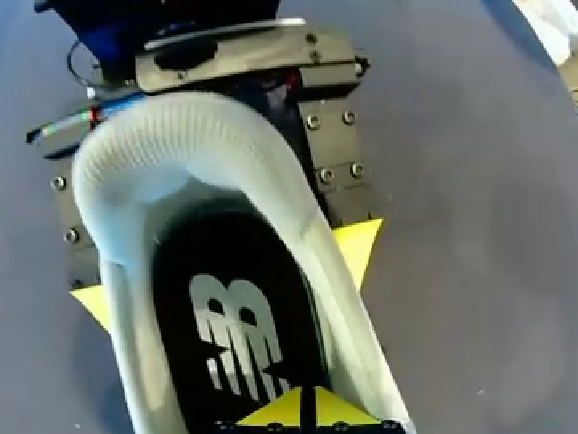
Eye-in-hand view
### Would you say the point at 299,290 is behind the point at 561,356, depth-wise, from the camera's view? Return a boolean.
False

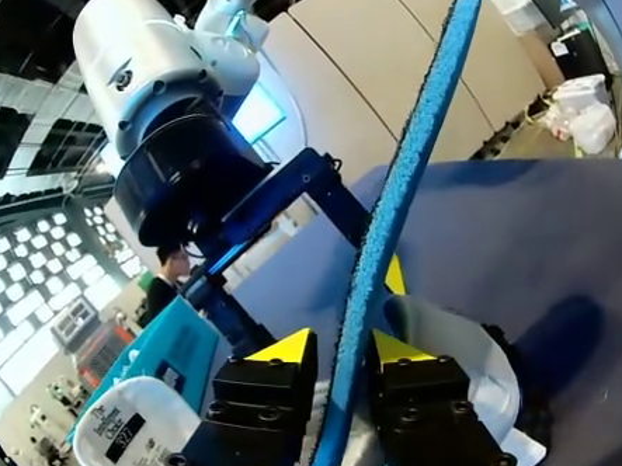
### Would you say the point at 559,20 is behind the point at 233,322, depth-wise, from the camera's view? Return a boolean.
True

